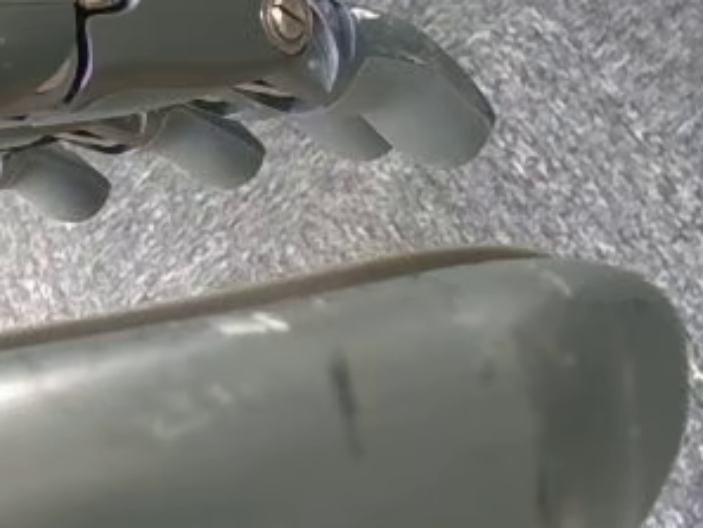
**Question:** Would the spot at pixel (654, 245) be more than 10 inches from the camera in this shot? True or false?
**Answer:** true

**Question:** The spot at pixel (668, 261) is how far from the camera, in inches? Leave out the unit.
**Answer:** 28.0

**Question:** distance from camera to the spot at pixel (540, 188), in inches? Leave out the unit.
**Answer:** 30.9

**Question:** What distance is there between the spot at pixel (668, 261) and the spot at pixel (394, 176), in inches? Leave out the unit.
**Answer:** 9.6

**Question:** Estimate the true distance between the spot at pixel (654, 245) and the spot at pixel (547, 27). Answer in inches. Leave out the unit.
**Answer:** 8.3

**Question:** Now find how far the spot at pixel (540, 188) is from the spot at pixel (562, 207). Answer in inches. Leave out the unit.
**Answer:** 1.0

